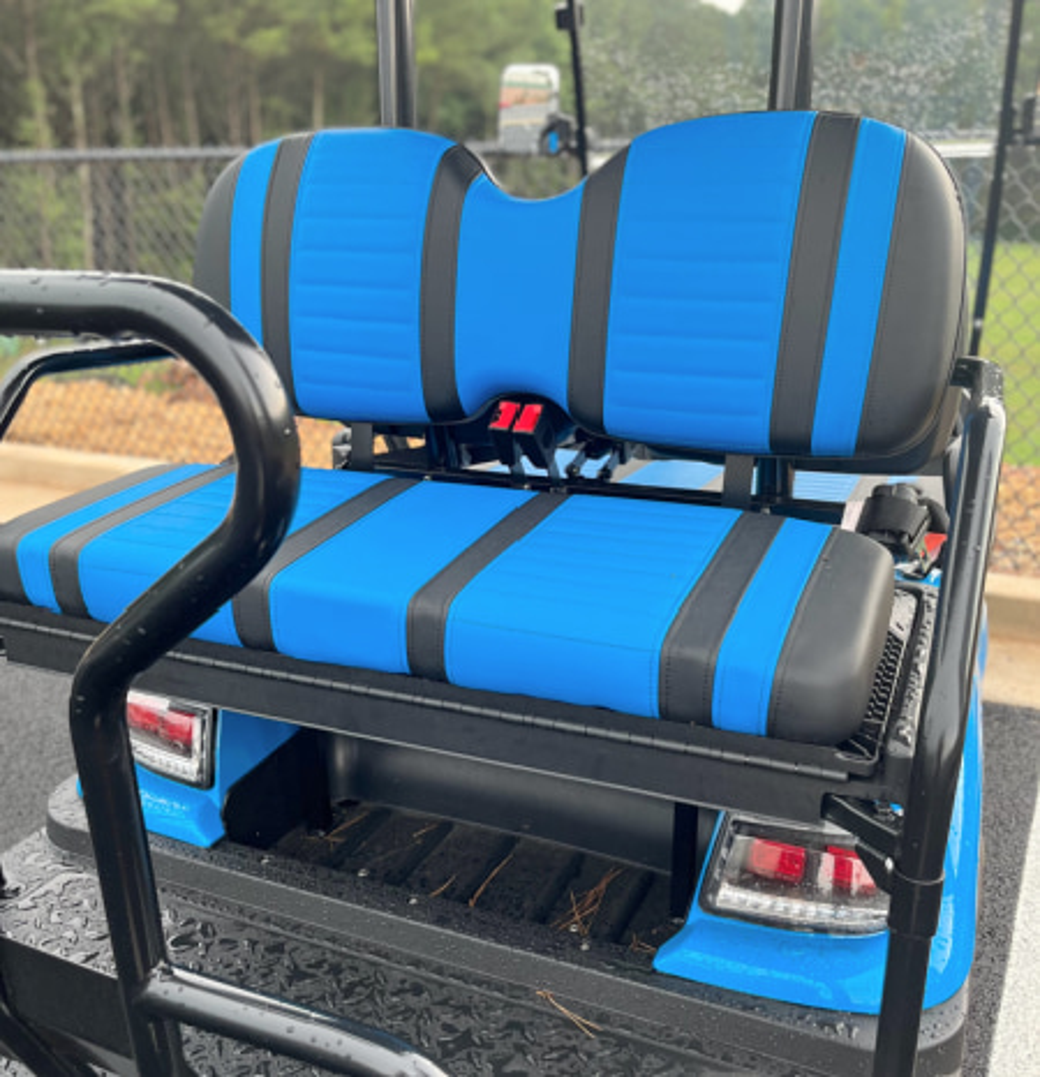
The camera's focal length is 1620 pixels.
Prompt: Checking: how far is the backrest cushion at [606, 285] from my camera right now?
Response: Looks like 7 ft.

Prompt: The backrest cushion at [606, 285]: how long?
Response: Maybe 3 ft.

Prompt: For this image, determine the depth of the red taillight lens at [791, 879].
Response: About 6 ft from the camera.

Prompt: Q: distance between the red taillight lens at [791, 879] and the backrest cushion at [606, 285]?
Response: ~3 ft

